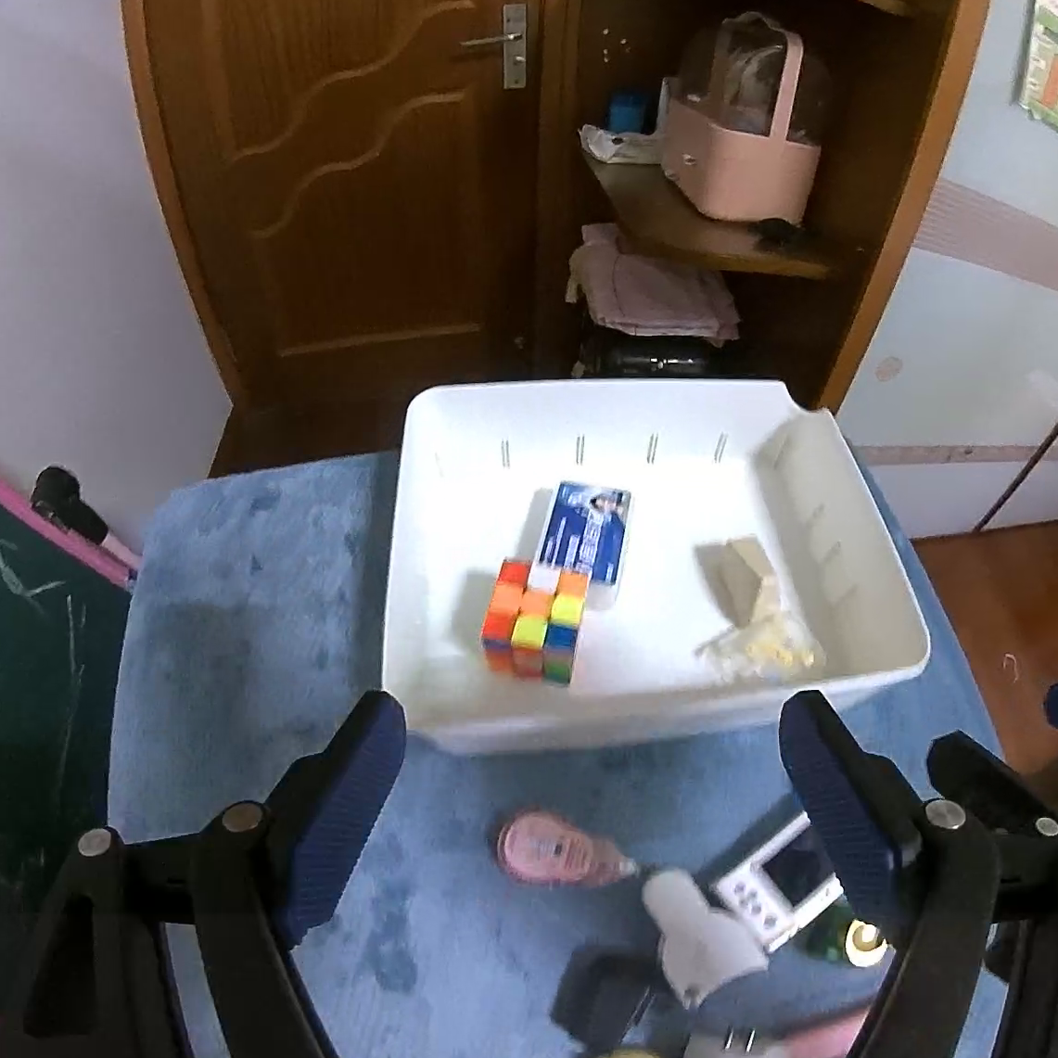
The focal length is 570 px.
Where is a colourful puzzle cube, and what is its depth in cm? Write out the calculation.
Location: (530, 629)
Edges: (487, 612), (578, 629)
Apparent size = sqrt((578 - 487)^2 + (629 - 612)^2) = 93 px
Real size: about 5.2 cm
Distance from the camera = focal length * real size / apparent size = 570 * 5.2 / 93 = 31.9 cm
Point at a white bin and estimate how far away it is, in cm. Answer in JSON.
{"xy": [716, 461], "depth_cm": 45.9}
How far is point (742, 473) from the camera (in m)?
0.458
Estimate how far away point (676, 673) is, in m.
0.358
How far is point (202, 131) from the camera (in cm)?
70.1
